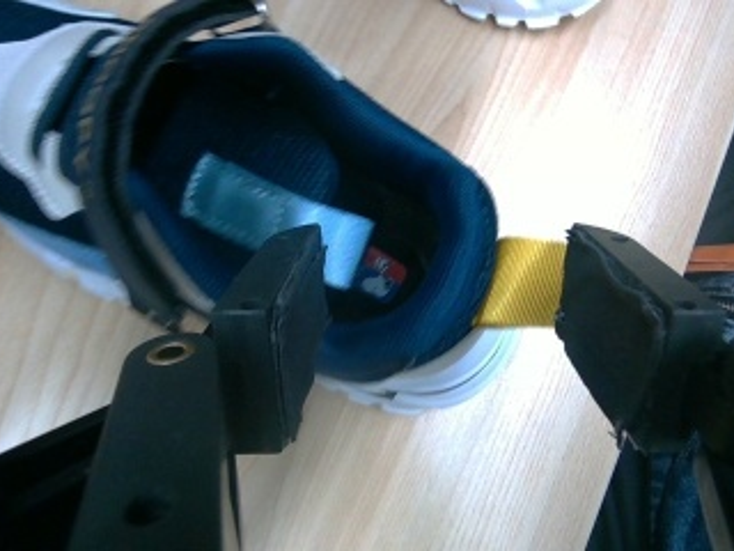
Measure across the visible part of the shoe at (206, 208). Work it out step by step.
Physical size ~ 7.8 cm
Endpoints: (163, 322), (274, 31)
Size in the image = sqrt((274 - 163)**2 + (322 - 31)**2) = 311 px
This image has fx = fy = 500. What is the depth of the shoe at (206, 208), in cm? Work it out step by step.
Depth = focal length * physical size / size in the image = 500 * 7.8 / 311 = 12.5 cm
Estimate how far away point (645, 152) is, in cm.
22.7
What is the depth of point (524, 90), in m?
0.224
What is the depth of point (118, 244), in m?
0.116
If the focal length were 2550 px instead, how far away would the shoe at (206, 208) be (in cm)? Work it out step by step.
Depth = focal length * physical size / size in the image = 2550 * 7.8 / 311 = 64.0 cm
